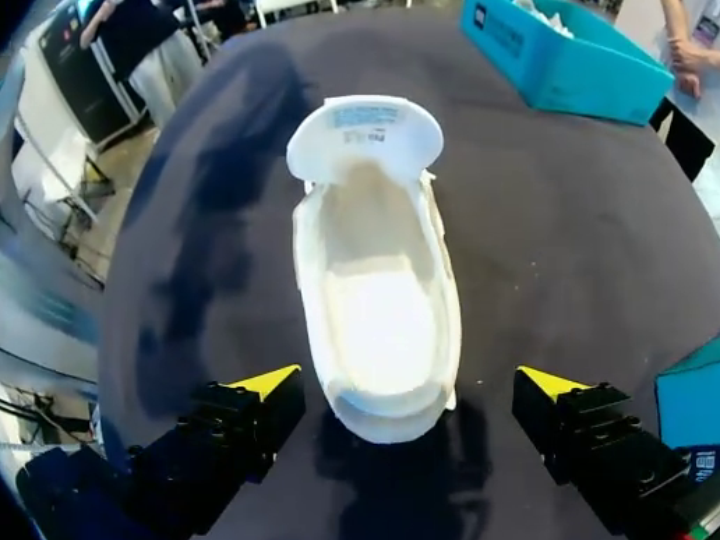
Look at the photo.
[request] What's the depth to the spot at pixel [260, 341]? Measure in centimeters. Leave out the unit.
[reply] 24.7
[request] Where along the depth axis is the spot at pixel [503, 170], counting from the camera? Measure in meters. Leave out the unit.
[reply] 0.291
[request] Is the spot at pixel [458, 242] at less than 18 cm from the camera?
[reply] no
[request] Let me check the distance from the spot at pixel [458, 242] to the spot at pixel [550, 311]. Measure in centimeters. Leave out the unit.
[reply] 10.9
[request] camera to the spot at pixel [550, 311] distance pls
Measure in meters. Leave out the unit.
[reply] 0.222
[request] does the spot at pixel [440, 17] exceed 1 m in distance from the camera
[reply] no
